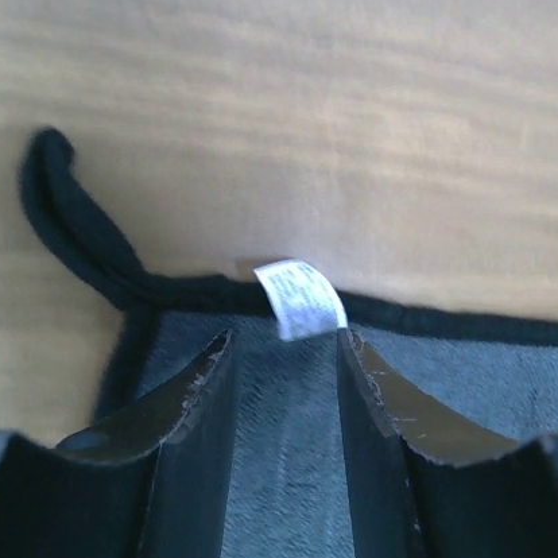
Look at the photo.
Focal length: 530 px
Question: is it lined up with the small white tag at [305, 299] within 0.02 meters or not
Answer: Yes.

